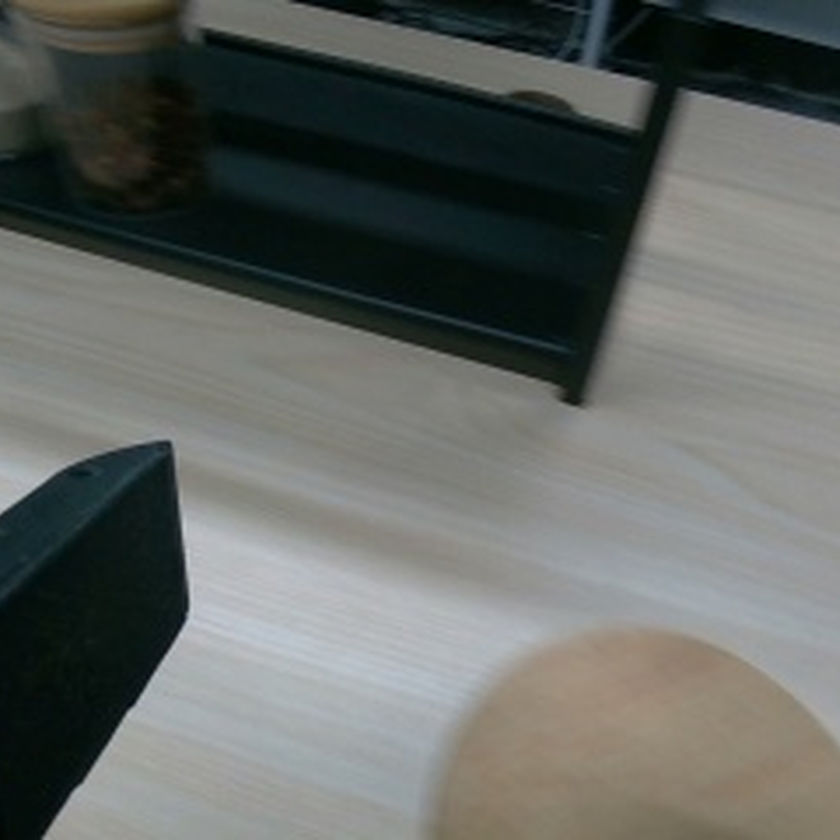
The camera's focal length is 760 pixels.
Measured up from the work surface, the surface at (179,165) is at 3 centimeters.
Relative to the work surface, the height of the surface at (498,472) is 0 centimeters.
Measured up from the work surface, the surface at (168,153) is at 4 centimeters.
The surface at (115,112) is 6 centimeters above the work surface.
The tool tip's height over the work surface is 11 centimeters.
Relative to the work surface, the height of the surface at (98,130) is 5 centimeters.
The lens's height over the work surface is 20 centimeters.
